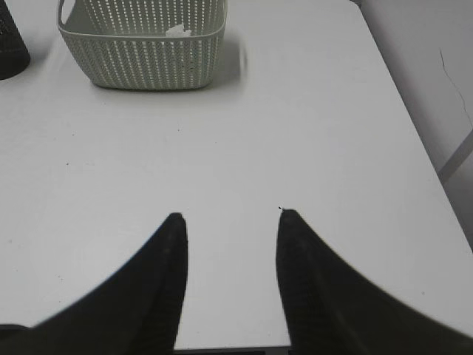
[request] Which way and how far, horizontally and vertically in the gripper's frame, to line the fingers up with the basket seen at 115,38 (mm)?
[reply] left: 128 and up: 31
